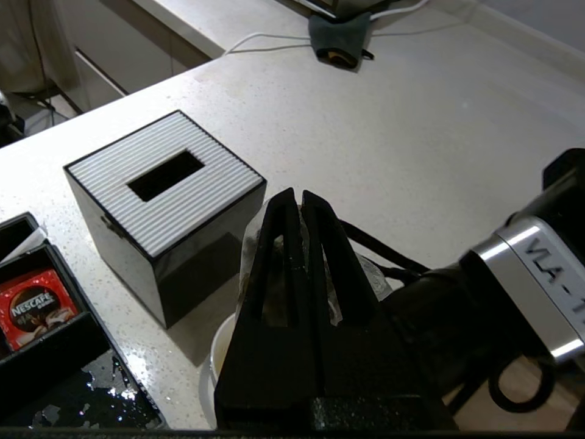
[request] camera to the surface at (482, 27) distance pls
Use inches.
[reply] 38.0
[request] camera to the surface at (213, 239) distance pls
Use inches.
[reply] 14.3
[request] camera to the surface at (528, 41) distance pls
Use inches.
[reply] 36.5
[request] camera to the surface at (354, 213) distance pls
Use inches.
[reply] 22.3
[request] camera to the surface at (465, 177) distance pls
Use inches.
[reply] 25.6
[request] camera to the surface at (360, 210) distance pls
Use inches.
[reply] 22.5
